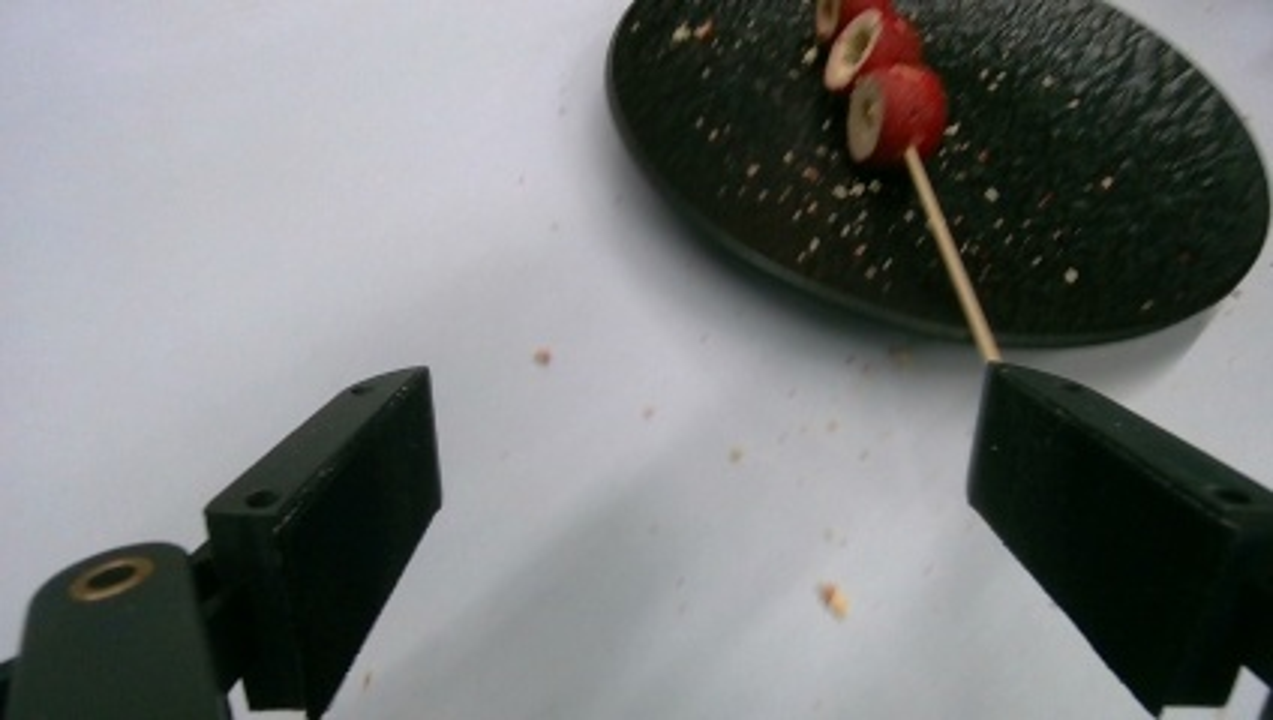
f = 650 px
**To hide the red fruit chunk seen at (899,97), which half of the photo should you cover, the right or left?
A: right B: left**
A

**Compared with the right side of the image, does the left side show more or less of the red fruit chunk?
A: more B: less**
B

